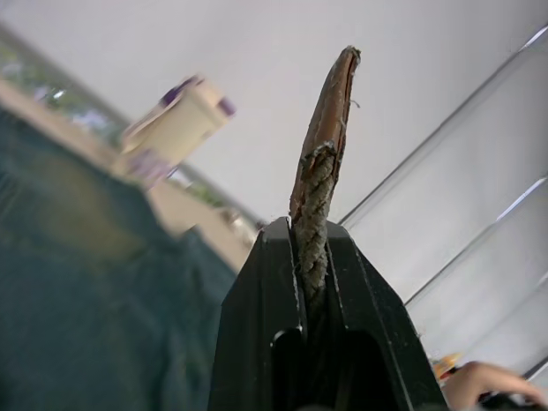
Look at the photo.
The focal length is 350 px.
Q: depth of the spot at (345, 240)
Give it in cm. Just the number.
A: 7.3
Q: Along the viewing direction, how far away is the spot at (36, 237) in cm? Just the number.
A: 24.3
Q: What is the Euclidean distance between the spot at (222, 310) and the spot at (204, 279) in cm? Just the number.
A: 35.5
